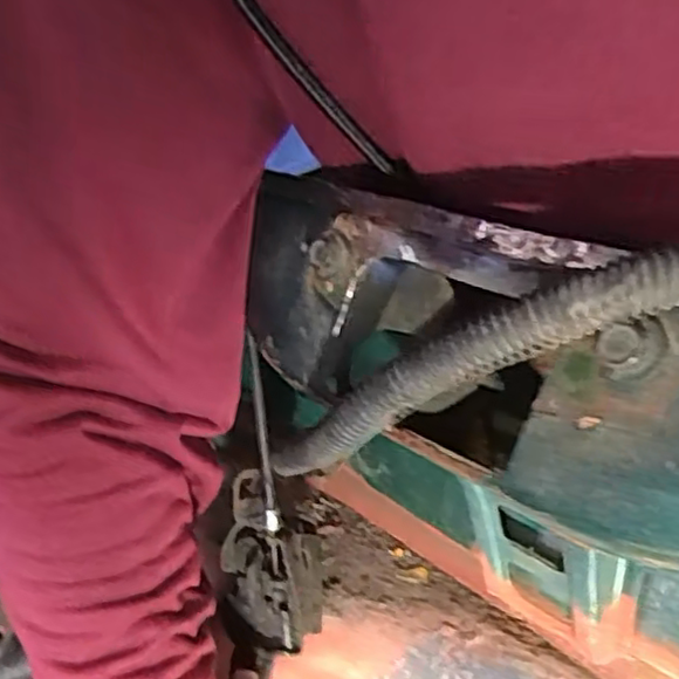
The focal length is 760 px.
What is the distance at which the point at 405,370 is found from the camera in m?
0.210

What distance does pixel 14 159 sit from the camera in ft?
0.778

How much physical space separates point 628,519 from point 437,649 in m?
0.257

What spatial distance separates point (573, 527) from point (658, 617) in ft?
0.466

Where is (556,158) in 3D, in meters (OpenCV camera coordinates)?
(0.055, -0.046, 0.228)

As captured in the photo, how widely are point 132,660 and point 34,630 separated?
1.90 inches

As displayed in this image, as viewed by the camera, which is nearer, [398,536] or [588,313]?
[588,313]

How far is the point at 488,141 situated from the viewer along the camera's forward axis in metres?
0.234

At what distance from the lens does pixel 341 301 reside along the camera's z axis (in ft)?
0.856

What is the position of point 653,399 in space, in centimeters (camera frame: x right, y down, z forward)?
(7.2, 1.6, 19.3)

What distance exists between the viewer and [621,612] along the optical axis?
32.0 centimetres

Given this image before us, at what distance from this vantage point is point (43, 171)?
24.1 cm

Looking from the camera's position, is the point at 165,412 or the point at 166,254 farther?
the point at 165,412

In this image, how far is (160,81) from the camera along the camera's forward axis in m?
0.243

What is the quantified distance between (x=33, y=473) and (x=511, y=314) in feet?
0.628

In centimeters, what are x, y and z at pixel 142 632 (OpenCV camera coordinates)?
(-8.2, 12.2, 29.1)

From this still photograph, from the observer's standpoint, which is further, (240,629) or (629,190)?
(240,629)

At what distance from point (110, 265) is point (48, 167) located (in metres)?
0.039

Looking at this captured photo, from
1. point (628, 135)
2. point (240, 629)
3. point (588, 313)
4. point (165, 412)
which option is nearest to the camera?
point (588, 313)

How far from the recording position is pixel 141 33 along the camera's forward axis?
0.762 feet

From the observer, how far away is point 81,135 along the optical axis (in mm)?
237

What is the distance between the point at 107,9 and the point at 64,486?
169 millimetres

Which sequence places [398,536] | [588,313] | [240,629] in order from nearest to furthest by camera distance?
1. [588,313]
2. [240,629]
3. [398,536]
